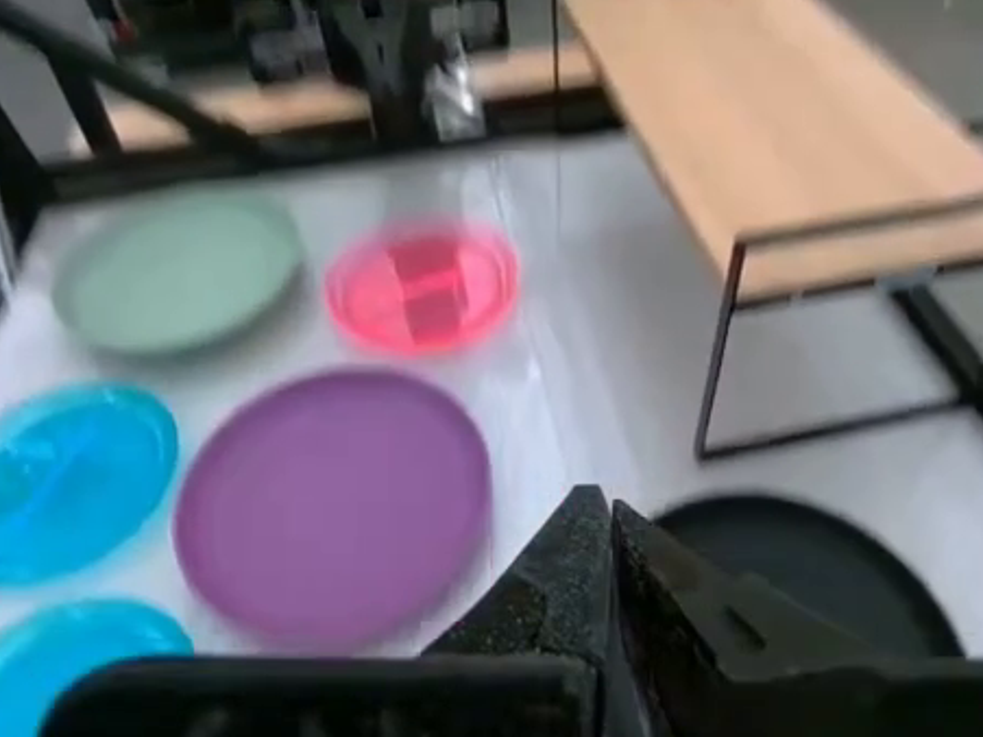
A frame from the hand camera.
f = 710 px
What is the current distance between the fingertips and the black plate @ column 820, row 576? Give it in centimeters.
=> Looks like 34.6 cm.
